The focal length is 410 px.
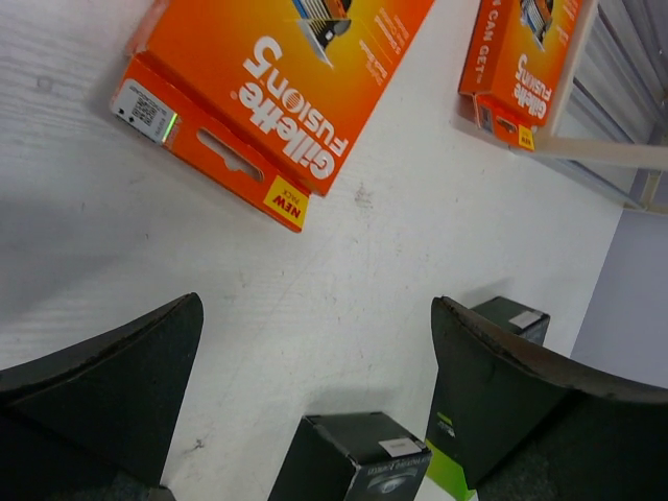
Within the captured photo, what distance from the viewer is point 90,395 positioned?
80 mm

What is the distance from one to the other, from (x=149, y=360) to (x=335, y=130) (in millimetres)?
131

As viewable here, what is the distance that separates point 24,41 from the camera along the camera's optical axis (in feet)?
0.428

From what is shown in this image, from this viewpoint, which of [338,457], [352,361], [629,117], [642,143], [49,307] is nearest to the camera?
[49,307]

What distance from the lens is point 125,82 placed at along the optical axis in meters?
0.135

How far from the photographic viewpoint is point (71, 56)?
139mm

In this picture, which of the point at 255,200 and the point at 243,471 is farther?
the point at 243,471

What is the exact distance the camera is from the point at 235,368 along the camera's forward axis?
228 millimetres

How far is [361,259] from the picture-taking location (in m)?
0.271

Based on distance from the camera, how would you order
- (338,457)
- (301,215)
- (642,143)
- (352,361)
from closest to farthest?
(301,215)
(338,457)
(352,361)
(642,143)

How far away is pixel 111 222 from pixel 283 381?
0.143 m

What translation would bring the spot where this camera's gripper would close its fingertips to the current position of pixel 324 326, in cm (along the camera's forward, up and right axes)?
(11.6, -2.9, 0.0)

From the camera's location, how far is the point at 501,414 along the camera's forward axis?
8.9cm

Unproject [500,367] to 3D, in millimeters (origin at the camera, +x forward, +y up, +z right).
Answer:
(89, -25, 37)

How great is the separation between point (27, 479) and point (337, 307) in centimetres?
20.9

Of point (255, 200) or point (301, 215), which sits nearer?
point (255, 200)

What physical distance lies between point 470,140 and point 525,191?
0.127m

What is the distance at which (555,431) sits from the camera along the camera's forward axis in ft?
0.221

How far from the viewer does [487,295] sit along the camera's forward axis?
0.416 m

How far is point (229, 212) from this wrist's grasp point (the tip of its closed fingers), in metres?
0.075

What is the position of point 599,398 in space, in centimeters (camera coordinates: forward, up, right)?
(5.9, -2.1, 3.9)

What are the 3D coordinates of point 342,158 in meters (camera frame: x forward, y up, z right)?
(0.200, 0.047, 0.005)

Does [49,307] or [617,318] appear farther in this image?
[617,318]

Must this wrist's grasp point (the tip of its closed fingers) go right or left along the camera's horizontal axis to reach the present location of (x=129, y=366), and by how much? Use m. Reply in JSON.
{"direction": "left", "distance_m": 0.043}

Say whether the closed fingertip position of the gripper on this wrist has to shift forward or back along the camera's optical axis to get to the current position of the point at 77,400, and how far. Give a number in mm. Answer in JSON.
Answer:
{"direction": "back", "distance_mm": 73}

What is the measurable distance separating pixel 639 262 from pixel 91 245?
812mm

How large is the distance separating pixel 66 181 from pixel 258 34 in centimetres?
9.0
